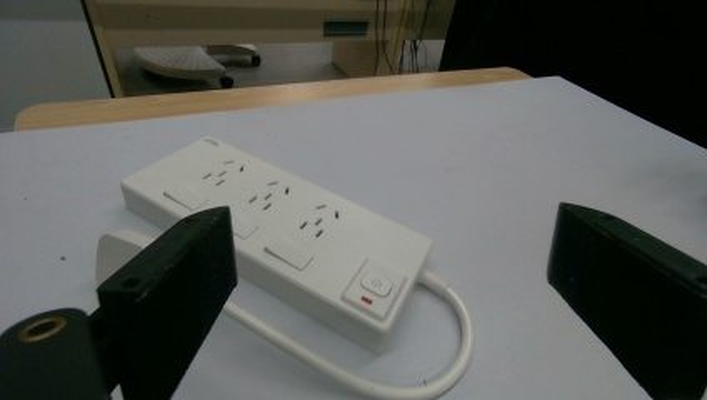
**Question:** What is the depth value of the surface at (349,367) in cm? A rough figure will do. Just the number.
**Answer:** 21

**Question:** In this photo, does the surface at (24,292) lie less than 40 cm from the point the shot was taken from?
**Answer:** Yep.

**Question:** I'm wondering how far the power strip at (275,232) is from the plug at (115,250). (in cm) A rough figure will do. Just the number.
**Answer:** 9

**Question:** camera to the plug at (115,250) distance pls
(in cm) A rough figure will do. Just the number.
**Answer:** 20

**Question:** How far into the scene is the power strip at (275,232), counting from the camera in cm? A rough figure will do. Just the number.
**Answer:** 24

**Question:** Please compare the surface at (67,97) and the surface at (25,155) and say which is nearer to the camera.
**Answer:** surface at (25,155)

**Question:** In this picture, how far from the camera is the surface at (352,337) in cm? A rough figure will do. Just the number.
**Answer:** 21

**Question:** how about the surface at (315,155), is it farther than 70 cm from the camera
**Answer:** Nope.

